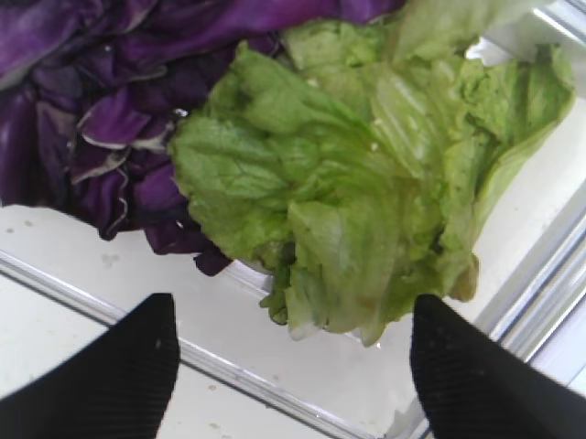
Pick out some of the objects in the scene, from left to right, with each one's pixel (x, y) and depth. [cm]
purple cabbage: [93, 93], 14.6 cm
green lettuce: [363, 167], 14.4 cm
clear plastic tray: [527, 250], 17.5 cm

